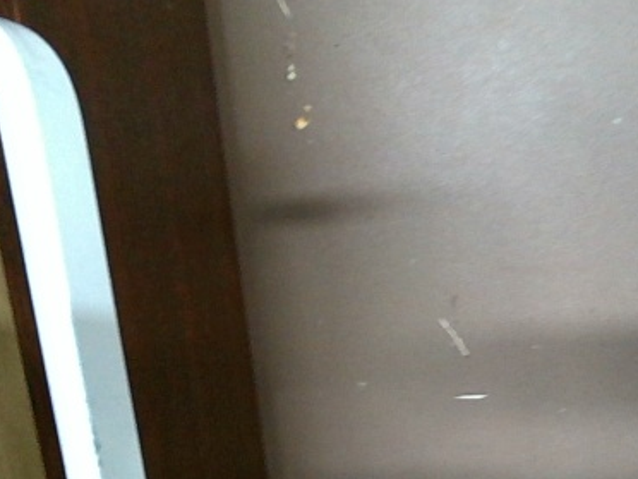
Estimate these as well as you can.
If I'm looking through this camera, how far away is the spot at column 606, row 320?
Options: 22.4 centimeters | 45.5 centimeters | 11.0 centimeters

22.4 centimeters

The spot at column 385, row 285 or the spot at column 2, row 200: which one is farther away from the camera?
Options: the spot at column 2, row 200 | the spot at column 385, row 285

the spot at column 385, row 285

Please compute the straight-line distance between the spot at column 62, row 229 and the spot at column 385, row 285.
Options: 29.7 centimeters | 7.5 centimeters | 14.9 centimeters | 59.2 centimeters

14.9 centimeters

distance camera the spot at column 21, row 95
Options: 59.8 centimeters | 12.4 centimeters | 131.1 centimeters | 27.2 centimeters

12.4 centimeters

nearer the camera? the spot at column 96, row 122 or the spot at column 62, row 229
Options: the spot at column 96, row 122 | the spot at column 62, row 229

the spot at column 62, row 229

